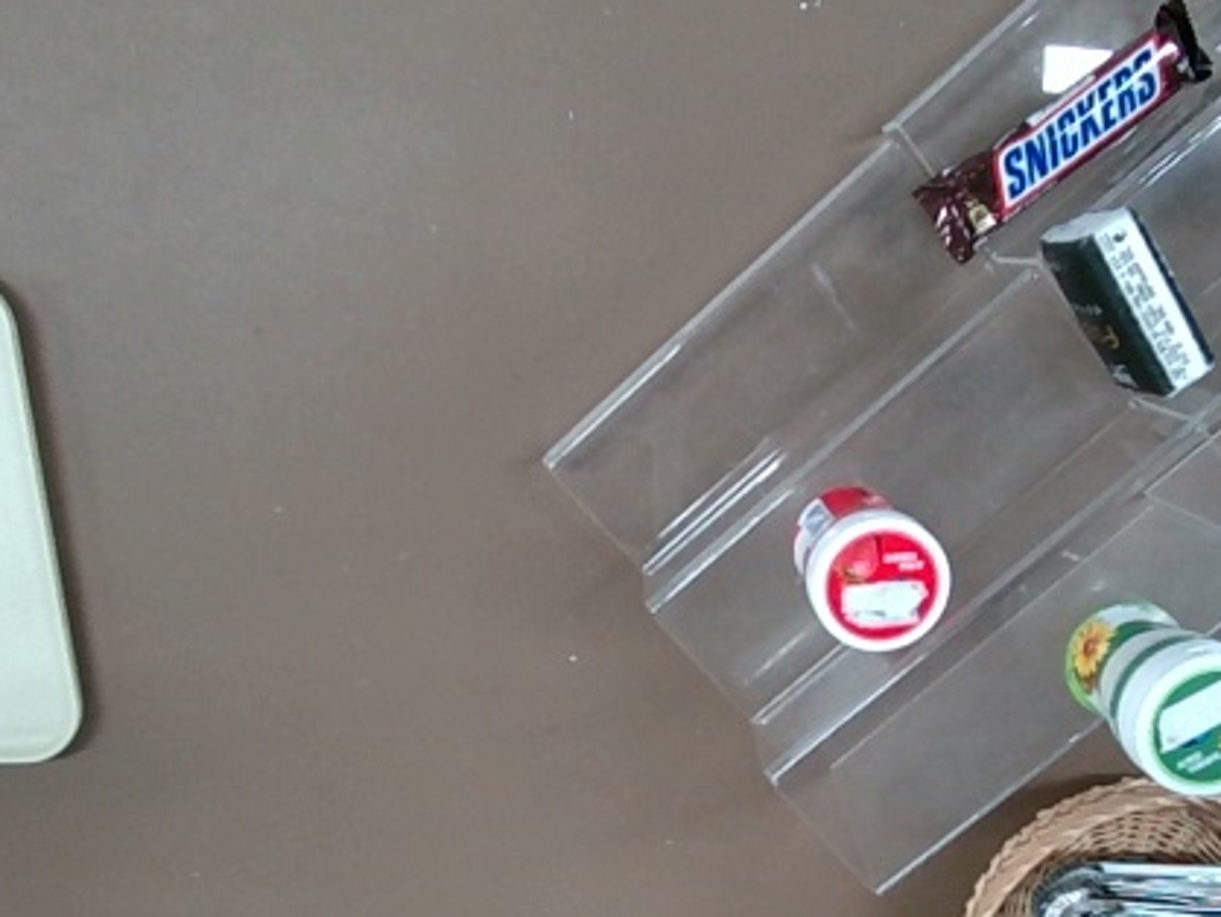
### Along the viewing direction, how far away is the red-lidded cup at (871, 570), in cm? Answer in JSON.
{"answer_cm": 40}

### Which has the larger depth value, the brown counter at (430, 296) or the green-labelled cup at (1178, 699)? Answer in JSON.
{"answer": "brown counter"}

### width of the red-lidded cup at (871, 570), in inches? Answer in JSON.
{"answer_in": 2}

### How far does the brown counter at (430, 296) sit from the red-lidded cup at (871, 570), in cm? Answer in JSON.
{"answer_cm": 28}

